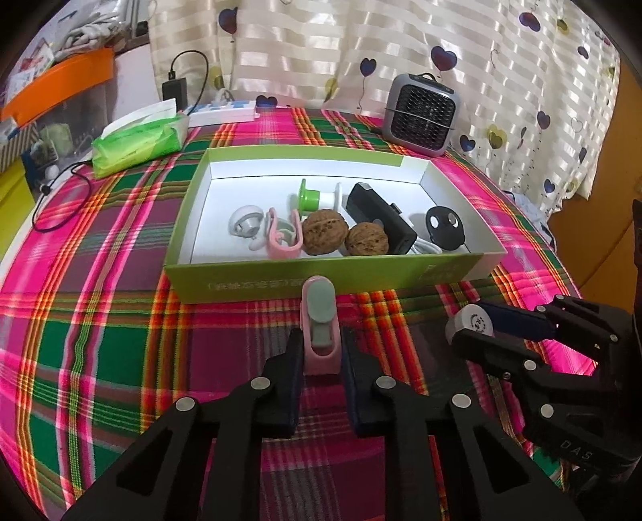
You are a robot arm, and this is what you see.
Query: From this vantage point, how far off is the small white-capped jar at [472, 322]? Use a full sentence.
Result: The small white-capped jar at [472, 322] sits 12.5 centimeters from the camera.
Query: Which of these two is further from the camera: the white power strip at [225, 112], point [484, 295]? Use a full sentence.
Result: Looking at the white power strip at [225, 112] and point [484, 295], the one further back is the white power strip at [225, 112].
Query: how far away is the green-and-white spool at [317, 197] from the camera in this shot
Use a full sentence.
Result: The depth at the green-and-white spool at [317, 197] is 17.8 centimeters.
Query: Estimate the camera's range to the grey mini fan at [421, 114]. Use a full sentence.
Result: From where the picture was taken, the grey mini fan at [421, 114] is about 31.6 centimeters away.
Query: Say the depth of the pink clip at [283, 236]. Use a full sentence.
Result: The camera sees the pink clip at [283, 236] at a depth of 16.0 centimeters.
Query: Quick one: how much further out is the green tissue pack at [141, 136] than the black power bank at [381, 218]? Use a full sentence.
Result: The green tissue pack at [141, 136] sits deeper in the scene than the black power bank at [381, 218], by 4.2 centimeters.
